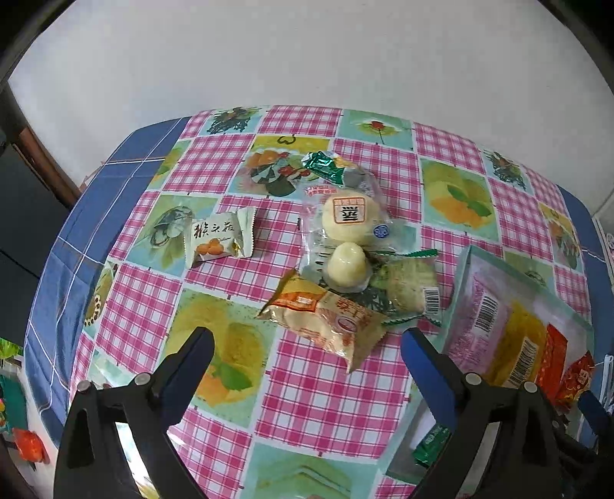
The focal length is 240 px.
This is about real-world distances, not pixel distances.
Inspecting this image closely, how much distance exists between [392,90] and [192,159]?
0.347m

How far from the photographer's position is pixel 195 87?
0.343 m

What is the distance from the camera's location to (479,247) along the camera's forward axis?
7.73 inches

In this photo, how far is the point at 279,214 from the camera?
0.879 feet

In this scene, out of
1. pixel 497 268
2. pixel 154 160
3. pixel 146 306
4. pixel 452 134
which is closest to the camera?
pixel 497 268

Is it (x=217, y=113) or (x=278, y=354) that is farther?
(x=217, y=113)

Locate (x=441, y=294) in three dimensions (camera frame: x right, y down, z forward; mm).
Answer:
(139, 32, 213)

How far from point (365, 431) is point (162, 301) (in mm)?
250

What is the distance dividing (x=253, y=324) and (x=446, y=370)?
0.179 metres

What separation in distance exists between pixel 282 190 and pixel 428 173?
0.199 meters

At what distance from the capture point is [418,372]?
0.088 meters

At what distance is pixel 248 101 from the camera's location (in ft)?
1.189

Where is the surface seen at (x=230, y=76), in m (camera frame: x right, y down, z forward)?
(-0.139, -0.345, 0.318)

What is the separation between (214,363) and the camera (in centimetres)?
20.1

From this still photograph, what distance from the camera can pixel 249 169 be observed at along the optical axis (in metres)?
0.301

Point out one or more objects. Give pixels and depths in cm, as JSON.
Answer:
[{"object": "desk", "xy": [318, 388], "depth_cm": 18.6}, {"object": "green-edged cake pack", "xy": [406, 288], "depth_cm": 19.5}]

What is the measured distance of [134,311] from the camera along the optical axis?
229 millimetres

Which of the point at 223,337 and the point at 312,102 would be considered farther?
the point at 312,102
